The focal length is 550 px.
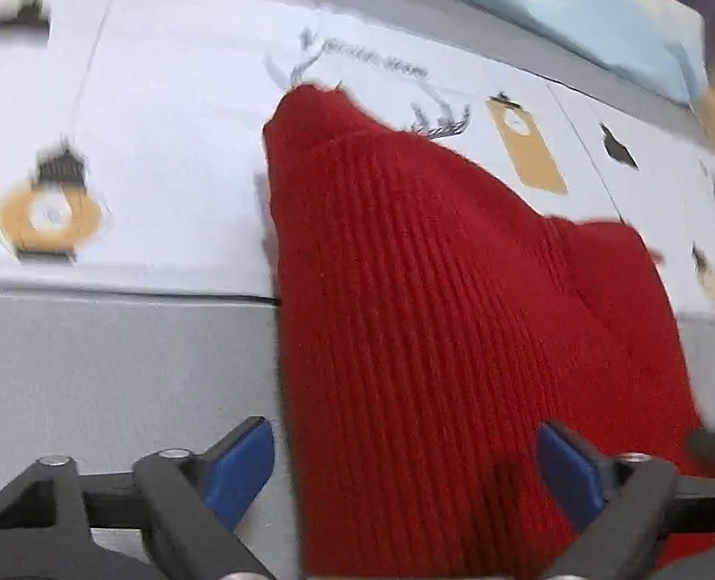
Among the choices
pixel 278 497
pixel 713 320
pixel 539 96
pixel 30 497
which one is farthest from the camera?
pixel 539 96

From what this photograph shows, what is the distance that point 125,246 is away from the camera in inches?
10.36

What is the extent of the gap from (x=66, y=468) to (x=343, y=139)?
0.17m

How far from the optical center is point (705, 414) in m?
0.39

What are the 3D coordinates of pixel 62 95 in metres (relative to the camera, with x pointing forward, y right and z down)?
(0.296, -0.188, -0.121)

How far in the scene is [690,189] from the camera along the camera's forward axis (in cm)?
61.2

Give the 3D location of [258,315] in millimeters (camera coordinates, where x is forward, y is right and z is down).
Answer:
(274, -50, 13)

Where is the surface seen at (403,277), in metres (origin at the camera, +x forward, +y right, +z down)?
(0.193, 0.016, -0.004)

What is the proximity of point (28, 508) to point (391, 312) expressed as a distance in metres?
0.13

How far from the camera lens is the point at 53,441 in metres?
0.20

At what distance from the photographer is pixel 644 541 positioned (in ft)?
0.23

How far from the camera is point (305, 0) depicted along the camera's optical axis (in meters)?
0.46

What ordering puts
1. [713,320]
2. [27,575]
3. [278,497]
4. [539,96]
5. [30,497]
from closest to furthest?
[27,575]
[30,497]
[278,497]
[713,320]
[539,96]

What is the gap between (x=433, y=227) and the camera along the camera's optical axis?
20.5cm

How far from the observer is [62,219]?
25.5 centimetres

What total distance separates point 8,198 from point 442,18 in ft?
1.58

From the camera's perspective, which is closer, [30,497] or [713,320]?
[30,497]

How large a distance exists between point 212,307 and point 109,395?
0.07 metres

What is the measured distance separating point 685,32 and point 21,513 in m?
1.04

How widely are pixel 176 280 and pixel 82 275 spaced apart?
0.160ft

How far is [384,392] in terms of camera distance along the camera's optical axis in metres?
0.18

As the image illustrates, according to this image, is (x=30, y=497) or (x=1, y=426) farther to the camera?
(x=1, y=426)

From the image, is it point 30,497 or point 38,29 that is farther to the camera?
point 38,29
